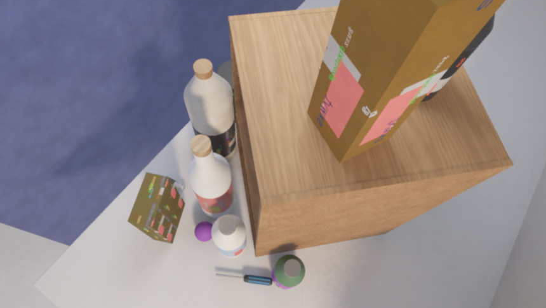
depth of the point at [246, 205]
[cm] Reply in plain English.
The camera is separated from the point at [246, 205] by 77.0 centimeters.

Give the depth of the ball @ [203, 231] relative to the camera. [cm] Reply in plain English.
The distance from the camera to the ball @ [203, 231] is 69.9 centimeters.

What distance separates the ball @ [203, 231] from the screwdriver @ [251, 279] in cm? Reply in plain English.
Measured in 3D, the distance from the ball @ [203, 231] to the screwdriver @ [251, 279] is 13.9 centimeters.

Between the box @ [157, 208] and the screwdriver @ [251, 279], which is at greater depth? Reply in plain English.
For the box @ [157, 208] versus the screwdriver @ [251, 279], the deeper object is the screwdriver.

